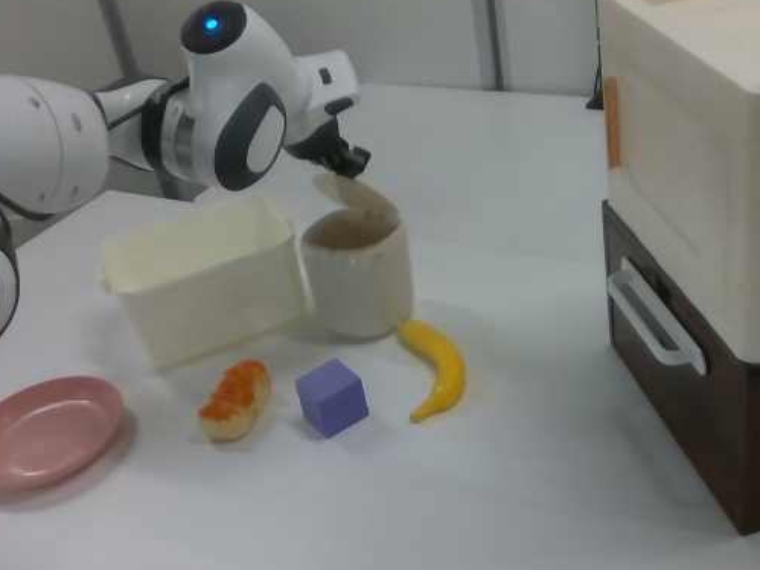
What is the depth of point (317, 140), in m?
1.080
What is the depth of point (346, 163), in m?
1.185
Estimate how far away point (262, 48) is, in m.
0.923
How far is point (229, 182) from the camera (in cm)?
93.7
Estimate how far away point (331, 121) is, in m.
1.088
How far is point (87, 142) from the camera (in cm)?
72.3
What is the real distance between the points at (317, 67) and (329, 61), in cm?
1.6
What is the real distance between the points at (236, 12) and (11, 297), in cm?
41.2
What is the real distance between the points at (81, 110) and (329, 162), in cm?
44.2
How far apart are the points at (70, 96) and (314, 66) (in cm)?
35.6
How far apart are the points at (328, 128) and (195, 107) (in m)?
0.201
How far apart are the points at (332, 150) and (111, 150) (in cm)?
38.8
